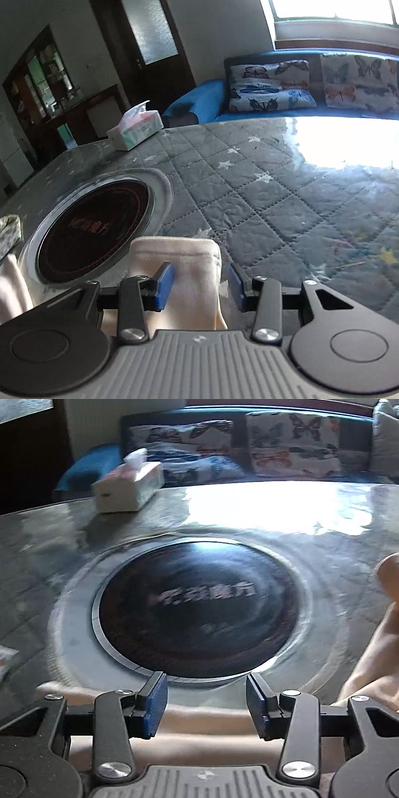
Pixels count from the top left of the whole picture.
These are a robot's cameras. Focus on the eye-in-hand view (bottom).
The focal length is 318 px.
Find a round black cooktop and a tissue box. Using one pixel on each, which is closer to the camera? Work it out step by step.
Round black cooktop: at (201, 602), depth ~ 32.9 cm
Tissue box: at (127, 488), depth ~ 48.4 cm
Depths: 32.9 < 48.4
Answer: round black cooktop
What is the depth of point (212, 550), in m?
0.407
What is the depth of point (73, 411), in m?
1.631
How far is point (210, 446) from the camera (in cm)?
166.6
